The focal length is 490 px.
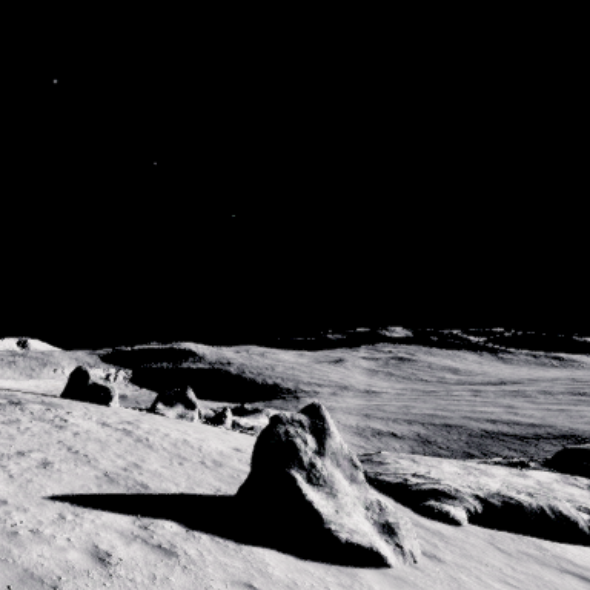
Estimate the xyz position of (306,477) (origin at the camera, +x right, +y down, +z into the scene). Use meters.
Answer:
(0.16, 3.88, 10.33)

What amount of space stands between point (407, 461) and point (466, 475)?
2.64 meters

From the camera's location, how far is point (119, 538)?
7046 millimetres

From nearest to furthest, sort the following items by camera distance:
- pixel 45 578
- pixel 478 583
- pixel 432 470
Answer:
pixel 45 578
pixel 478 583
pixel 432 470

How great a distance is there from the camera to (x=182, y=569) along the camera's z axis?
21.6 feet

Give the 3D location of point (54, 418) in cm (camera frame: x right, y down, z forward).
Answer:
(-865, 454, 1647)

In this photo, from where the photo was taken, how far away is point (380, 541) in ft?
31.5

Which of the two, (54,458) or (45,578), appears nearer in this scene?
(45,578)

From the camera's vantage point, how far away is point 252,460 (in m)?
10.4

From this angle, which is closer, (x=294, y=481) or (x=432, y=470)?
(x=294, y=481)

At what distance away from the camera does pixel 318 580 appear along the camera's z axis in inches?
298

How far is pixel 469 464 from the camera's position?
26.1 metres

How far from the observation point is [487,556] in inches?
456

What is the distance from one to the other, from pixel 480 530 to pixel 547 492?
10241 millimetres

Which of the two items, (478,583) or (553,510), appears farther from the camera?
(553,510)

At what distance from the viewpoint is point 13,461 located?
9689mm

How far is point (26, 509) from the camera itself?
7.26 meters

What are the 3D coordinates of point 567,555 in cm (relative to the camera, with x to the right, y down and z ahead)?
(700, 695, 1387)

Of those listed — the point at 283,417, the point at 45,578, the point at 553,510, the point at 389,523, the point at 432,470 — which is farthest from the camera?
the point at 432,470

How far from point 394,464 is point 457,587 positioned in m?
14.9

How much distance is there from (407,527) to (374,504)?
79cm

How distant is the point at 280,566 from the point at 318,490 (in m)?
2.59

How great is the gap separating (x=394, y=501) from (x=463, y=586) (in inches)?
256
